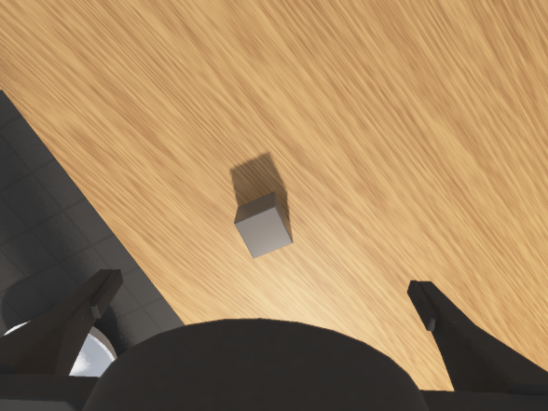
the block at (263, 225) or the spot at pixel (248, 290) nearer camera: The block at (263, 225).
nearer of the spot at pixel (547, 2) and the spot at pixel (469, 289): The spot at pixel (547, 2).
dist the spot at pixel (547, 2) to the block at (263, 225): 21 centimeters.
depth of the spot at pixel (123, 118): 21 centimeters.
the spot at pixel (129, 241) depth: 24 centimeters.
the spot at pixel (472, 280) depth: 26 centimeters.
